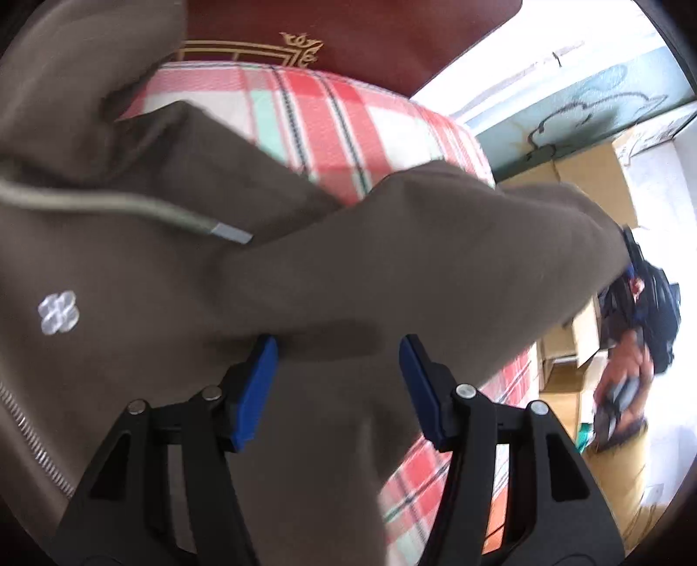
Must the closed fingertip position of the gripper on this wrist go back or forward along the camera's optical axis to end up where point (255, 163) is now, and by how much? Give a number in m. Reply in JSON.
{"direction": "forward", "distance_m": 0.039}

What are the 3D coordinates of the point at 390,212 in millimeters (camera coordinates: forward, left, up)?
(167, -31, 42)

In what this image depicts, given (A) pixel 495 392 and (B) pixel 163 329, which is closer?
(B) pixel 163 329

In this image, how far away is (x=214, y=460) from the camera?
0.05 meters

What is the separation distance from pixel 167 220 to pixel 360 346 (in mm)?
136

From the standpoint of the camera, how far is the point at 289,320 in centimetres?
14.9

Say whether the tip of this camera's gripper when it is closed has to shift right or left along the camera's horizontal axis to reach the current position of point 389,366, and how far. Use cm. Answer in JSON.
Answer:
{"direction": "right", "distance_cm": 2.9}

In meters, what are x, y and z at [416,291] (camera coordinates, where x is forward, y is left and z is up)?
(0.161, -0.046, -0.008)

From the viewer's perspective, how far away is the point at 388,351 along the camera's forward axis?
15.4cm

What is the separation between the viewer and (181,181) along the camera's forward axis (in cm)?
13.9

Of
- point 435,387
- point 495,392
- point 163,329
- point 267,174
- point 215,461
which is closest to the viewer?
point 215,461

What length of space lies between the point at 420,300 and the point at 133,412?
0.513 ft

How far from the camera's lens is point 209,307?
0.444ft

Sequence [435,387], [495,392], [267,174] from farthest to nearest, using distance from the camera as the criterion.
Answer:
[495,392], [267,174], [435,387]

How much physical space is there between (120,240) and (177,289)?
4.6cm

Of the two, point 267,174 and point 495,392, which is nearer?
point 267,174

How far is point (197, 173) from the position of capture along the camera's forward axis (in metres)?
0.14

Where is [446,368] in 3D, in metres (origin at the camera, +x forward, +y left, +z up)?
(0.097, -0.041, -0.036)

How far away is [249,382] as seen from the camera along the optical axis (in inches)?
3.44

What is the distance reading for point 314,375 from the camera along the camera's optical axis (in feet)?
0.50

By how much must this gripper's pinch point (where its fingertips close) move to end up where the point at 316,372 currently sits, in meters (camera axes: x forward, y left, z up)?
(0.022, 0.015, -0.021)

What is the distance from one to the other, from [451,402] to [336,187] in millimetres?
193

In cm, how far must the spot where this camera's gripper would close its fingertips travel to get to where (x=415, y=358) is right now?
4.0

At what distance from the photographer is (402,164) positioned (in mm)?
282

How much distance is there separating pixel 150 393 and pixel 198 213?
0.360 feet

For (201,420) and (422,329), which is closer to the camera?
(201,420)

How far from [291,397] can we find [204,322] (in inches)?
2.62
